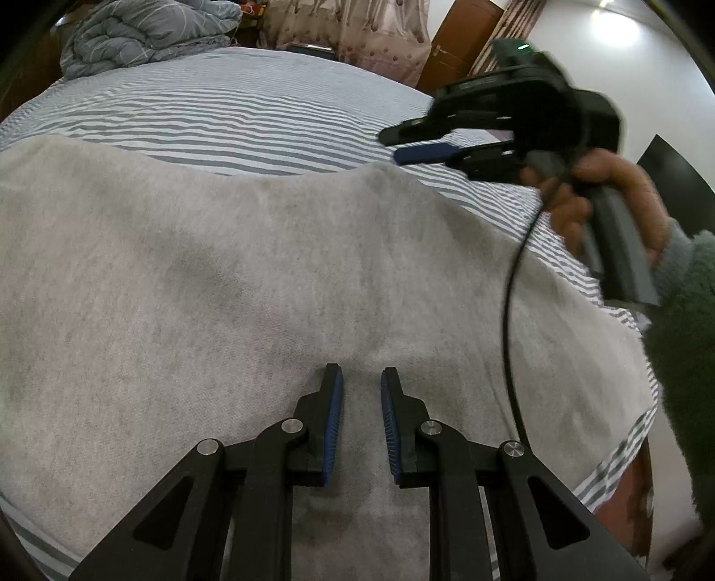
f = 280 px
> Which has the larger depth value, the surface at (390, 193) or the surface at (413, 296)?
The surface at (390, 193).
> depth from camera for the surface at (252, 430)
In cm, please. A rough figure will do.
9 centimetres.
> Can you see whether the surface at (381, 467) or the surface at (414, 224) is farther from the camera?
The surface at (414, 224).
> Any idea how far the surface at (381, 467) is from the surface at (414, 224)? In cm, please. A rough figure will do.
15 centimetres.
